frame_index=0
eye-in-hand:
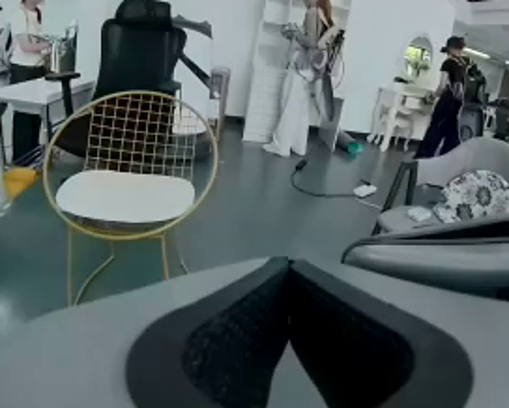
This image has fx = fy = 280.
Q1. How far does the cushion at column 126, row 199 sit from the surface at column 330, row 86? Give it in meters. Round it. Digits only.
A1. 2.0

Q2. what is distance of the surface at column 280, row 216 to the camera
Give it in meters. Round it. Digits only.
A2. 1.7

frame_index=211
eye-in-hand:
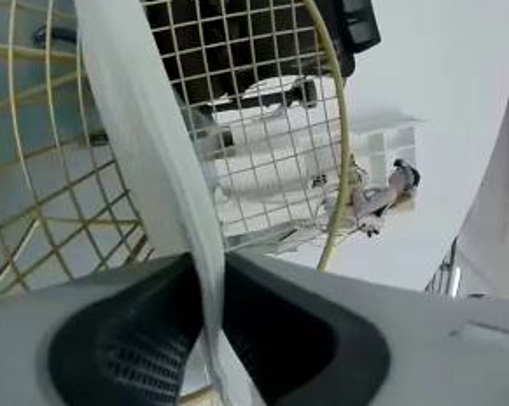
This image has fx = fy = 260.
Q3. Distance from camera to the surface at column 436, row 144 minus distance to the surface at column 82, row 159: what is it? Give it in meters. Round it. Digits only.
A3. 1.9

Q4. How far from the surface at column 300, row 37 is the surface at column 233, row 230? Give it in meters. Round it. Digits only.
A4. 1.5

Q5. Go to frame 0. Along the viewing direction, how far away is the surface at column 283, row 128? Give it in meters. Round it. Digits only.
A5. 2.4

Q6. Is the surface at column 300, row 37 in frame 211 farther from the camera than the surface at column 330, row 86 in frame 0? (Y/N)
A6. N

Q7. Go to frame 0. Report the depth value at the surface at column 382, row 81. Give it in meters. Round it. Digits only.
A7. 3.1

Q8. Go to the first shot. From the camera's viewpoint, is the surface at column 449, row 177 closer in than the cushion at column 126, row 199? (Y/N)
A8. N

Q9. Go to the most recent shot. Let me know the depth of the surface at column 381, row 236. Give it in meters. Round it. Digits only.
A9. 3.0

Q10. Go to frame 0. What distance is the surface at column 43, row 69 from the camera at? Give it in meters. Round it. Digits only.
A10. 1.8

